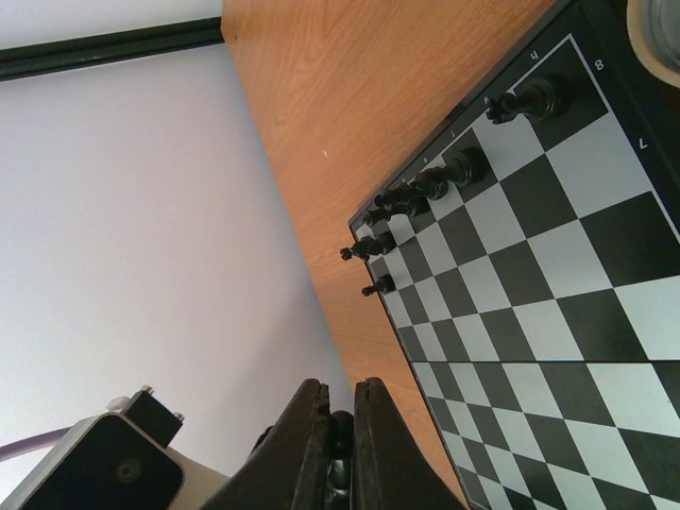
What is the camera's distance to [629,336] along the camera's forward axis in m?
0.170

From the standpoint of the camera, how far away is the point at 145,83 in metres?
0.655

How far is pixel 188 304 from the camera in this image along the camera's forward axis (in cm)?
63.8

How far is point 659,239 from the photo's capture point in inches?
5.81

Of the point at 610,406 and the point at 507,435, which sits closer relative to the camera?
the point at 610,406

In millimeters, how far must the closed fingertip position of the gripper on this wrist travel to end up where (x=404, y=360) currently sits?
346

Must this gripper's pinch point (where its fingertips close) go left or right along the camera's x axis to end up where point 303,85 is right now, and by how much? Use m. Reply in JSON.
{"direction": "left", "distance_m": 0.039}

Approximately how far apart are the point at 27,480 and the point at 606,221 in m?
0.232

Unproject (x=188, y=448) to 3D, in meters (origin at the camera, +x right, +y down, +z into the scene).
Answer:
(-0.224, 0.291, 0.612)

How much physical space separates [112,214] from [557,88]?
0.625 meters

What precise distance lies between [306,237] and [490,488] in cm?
38.0

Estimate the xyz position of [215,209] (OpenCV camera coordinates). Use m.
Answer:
(-0.199, -0.069, 0.666)

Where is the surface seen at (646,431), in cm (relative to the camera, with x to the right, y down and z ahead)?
(13.3, 7.7, 17.8)

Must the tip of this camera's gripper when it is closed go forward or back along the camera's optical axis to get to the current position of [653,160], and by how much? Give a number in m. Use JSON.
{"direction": "forward", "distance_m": 0.045}

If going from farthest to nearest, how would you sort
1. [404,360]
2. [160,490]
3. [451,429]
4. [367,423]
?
[404,360] → [451,429] → [160,490] → [367,423]

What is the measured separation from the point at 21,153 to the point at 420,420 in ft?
2.125

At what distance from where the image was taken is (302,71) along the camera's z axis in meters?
0.418

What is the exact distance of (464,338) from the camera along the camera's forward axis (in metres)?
0.281

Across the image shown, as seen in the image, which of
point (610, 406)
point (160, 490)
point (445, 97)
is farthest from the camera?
point (445, 97)

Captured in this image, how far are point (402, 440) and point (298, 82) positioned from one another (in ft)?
1.412

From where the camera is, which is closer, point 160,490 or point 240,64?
point 160,490

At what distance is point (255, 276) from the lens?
0.674 m

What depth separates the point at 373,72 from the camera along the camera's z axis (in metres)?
0.305

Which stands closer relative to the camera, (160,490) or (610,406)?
(160,490)

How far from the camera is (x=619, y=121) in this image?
0.479ft

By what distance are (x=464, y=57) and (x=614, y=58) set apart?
3.66 inches

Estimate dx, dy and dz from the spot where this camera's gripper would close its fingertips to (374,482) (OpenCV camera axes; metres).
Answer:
(0.003, -0.003, -0.042)
